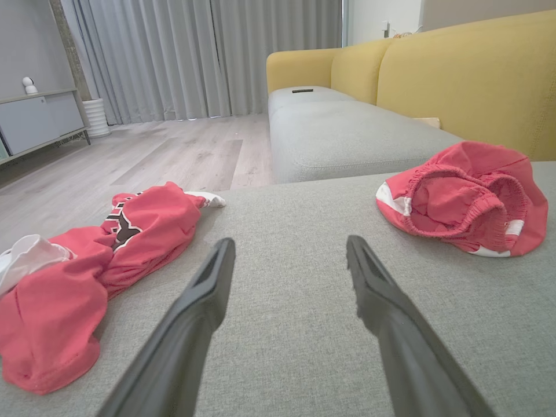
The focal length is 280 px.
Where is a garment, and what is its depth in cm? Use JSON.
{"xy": [467, 200], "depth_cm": 27.8}
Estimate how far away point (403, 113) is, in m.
1.343
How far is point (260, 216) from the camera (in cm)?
39.9
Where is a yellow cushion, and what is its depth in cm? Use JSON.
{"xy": [532, 81], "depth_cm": 66.3}
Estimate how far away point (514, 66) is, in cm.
71.1
